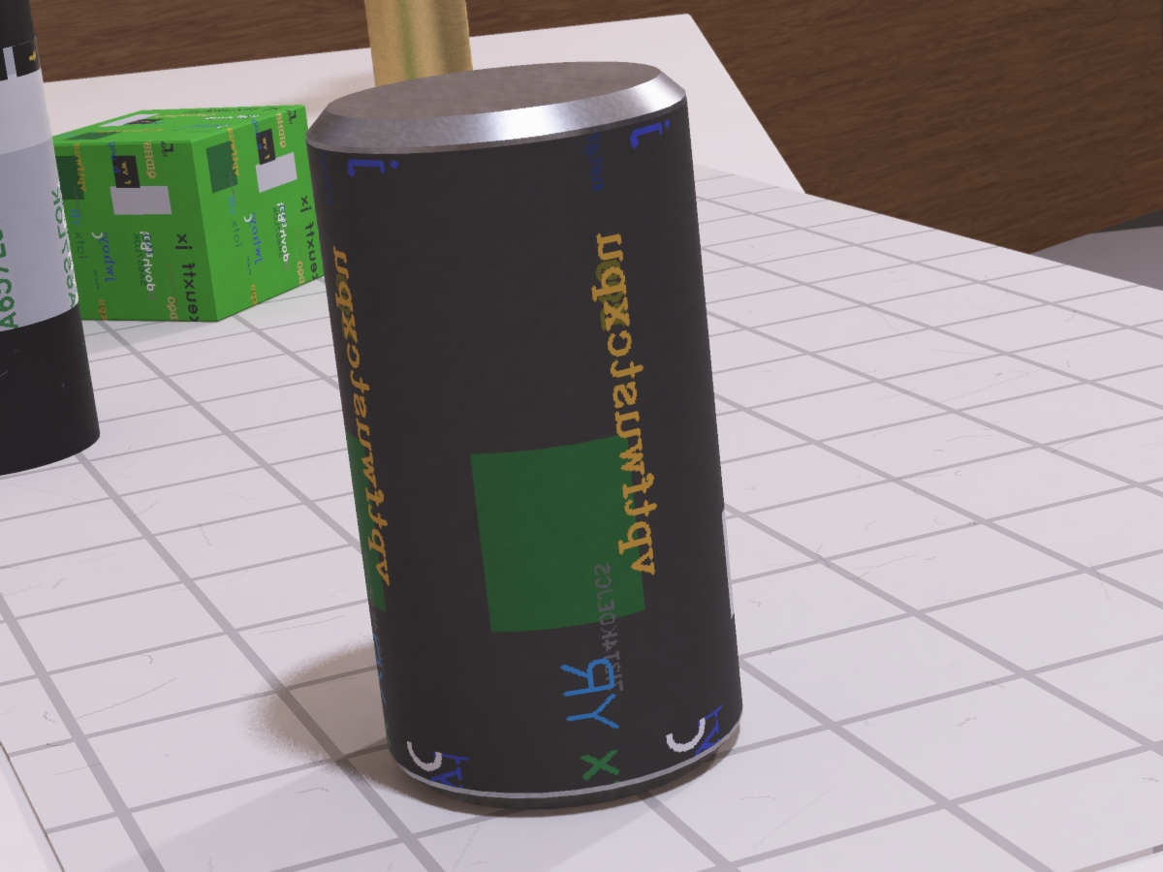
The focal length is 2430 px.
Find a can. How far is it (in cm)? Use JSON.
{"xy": [531, 427], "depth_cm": 40.1}
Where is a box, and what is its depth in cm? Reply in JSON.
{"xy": [188, 211], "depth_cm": 82.8}
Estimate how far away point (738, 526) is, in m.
0.564
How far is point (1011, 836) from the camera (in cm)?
39.5
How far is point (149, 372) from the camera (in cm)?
77.5
